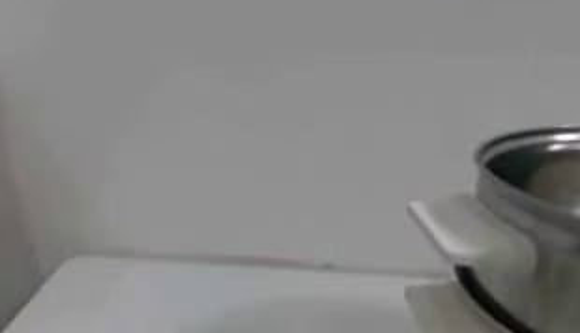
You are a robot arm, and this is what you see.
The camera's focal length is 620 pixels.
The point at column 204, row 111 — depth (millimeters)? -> 727 mm.
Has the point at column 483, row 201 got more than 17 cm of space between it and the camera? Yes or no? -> Yes.
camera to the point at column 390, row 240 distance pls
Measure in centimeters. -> 75.2 cm.
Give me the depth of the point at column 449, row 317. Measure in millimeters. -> 376 mm.
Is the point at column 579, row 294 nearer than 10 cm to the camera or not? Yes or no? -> No.
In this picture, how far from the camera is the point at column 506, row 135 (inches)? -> 18.3 in.
